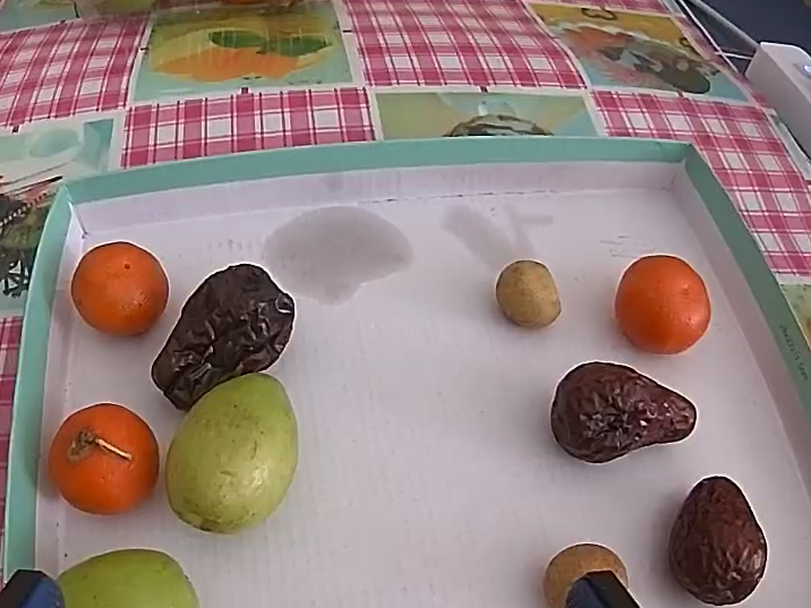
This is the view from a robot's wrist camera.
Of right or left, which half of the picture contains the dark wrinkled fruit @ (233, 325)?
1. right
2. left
2. left
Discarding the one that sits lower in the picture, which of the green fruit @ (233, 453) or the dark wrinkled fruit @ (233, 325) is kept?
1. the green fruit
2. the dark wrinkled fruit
2. the dark wrinkled fruit
